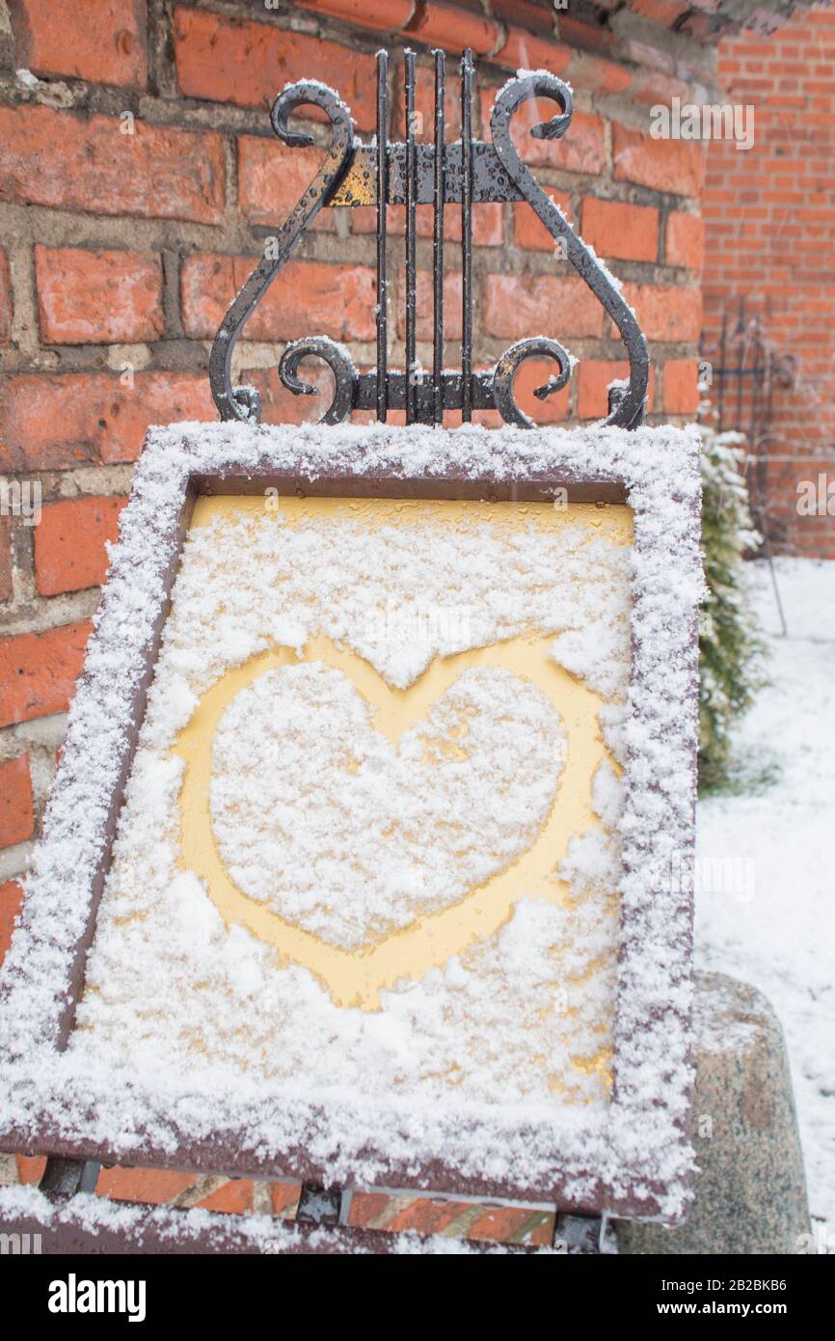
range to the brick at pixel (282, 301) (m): 1.82
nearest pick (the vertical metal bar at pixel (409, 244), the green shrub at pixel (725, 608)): vertical metal bar
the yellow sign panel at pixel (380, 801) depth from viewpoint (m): 1.22
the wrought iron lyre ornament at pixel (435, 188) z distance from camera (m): 1.38
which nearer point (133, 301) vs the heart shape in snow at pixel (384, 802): heart shape in snow at pixel (384, 802)
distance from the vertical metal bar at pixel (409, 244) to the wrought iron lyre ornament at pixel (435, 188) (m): 0.05
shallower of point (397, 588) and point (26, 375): point (397, 588)
